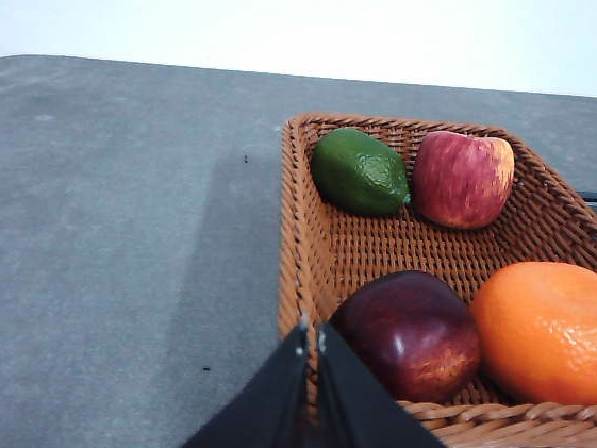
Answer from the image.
Question: What's the camera's distance to the spot at pixel (x=245, y=82)? Report lengths in cm.
Answer: Roughly 66.5 cm

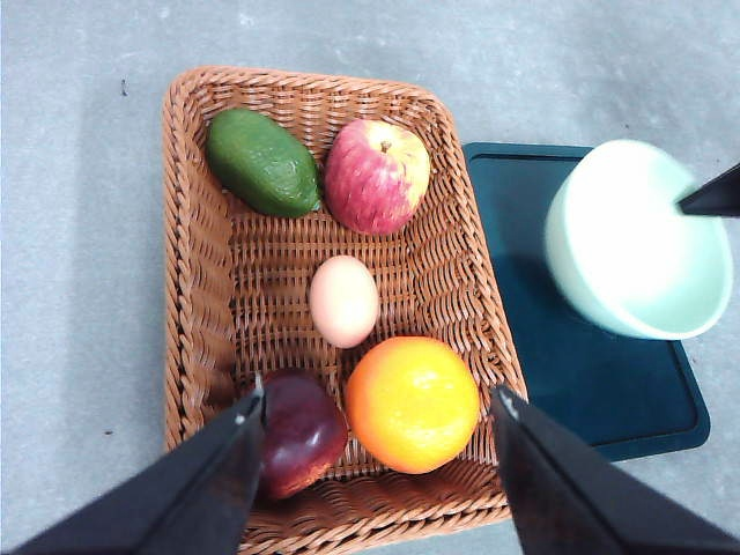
Question: What's the camera's distance to the spot at pixel (x=436, y=287)? Report lengths in cm.
Answer: Roughly 36.8 cm

